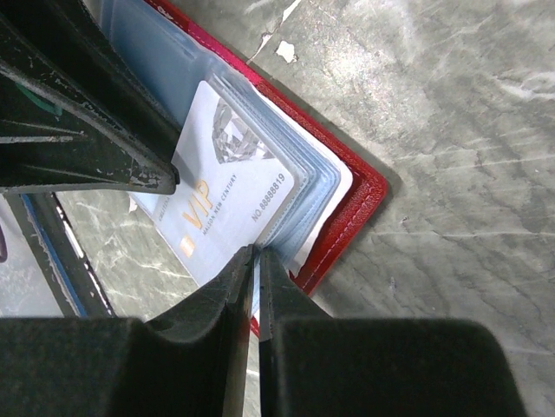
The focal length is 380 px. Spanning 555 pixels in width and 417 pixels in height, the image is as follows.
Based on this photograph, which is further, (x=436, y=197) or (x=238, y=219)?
(x=238, y=219)

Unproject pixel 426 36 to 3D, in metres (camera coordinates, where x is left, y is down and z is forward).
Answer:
(-0.039, -0.045, 0.098)

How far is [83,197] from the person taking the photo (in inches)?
10.70

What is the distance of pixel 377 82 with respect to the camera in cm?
11.0

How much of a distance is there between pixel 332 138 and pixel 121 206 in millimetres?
164

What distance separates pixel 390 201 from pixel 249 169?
0.052 m

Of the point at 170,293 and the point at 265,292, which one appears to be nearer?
the point at 265,292

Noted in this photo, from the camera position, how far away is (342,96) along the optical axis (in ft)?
0.388

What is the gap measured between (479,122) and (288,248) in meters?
0.074

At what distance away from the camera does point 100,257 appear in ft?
0.937

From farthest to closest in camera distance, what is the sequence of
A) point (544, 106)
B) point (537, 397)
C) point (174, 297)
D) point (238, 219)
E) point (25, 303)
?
point (25, 303) > point (174, 297) > point (238, 219) > point (537, 397) > point (544, 106)

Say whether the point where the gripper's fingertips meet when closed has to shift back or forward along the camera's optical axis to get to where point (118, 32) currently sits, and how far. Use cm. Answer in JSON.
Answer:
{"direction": "forward", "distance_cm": 2.6}

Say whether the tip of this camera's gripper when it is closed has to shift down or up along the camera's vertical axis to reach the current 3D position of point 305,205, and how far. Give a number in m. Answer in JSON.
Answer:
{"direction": "up", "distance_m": 0.019}

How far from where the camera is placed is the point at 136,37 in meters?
0.169

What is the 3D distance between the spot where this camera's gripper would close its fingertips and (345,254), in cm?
3.6

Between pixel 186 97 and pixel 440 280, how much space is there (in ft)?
0.393

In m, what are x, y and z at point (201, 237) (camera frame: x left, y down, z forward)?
(0.034, 0.013, 0.170)

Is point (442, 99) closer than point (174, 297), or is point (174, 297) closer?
point (442, 99)

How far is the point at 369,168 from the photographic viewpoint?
119 mm

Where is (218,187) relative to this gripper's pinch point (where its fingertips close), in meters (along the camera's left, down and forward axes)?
(0.016, -0.027, 0.004)

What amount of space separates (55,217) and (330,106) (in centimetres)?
29.7

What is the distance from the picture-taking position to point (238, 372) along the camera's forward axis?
87 millimetres

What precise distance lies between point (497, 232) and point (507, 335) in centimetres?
3.1

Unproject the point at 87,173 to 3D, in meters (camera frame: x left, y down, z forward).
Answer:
(0.078, -0.014, 0.152)

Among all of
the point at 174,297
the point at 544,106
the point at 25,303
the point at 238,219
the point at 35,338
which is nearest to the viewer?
the point at 35,338

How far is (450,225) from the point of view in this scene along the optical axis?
0.357 feet

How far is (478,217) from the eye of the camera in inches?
4.07
